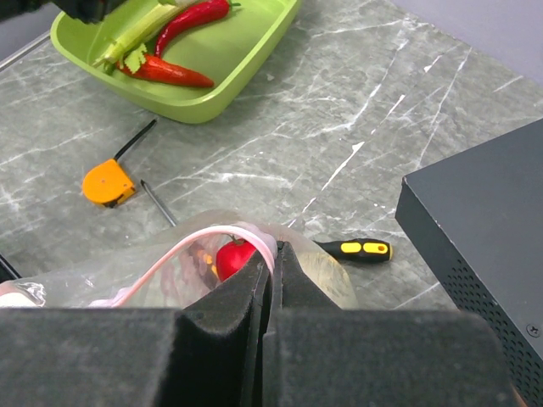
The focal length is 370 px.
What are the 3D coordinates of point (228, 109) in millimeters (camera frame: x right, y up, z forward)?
(-63, 140, 551)

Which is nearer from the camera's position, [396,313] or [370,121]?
[396,313]

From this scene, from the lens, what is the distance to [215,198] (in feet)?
1.627

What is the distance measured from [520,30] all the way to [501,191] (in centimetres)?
48.5

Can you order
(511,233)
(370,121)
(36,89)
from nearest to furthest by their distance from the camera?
(511,233) → (370,121) → (36,89)

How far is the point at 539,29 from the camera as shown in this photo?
20.07 inches

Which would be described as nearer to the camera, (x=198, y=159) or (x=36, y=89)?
(x=198, y=159)

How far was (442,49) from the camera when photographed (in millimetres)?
591

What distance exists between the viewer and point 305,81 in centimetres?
56.9

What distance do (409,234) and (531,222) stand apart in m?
0.068

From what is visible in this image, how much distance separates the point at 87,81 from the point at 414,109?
1.650 feet

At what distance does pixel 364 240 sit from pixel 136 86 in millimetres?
408

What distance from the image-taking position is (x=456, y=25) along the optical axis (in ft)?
1.931

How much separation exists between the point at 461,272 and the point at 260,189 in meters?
0.338

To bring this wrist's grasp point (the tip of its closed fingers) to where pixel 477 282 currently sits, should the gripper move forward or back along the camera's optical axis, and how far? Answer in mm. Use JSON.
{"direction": "forward", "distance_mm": 26}

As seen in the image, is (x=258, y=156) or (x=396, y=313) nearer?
(x=396, y=313)

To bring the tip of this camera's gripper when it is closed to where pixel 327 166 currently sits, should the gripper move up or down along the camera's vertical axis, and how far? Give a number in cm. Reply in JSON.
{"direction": "up", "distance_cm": 6.9}

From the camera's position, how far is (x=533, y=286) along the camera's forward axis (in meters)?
0.166

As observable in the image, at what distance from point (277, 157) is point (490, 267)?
370mm

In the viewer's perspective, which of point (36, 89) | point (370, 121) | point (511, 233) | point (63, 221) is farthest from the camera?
point (36, 89)

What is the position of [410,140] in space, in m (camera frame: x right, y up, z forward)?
(0.202, 0.092, 0.524)

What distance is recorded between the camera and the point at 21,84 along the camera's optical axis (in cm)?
57.9

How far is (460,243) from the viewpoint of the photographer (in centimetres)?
18.3

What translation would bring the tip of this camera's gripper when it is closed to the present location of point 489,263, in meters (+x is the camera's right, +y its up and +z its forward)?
(0.106, -0.012, 0.026)

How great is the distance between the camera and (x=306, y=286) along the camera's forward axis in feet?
0.310

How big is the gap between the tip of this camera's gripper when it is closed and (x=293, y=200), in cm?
34.4

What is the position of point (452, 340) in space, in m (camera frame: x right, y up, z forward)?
(0.016, -0.012, 0.031)
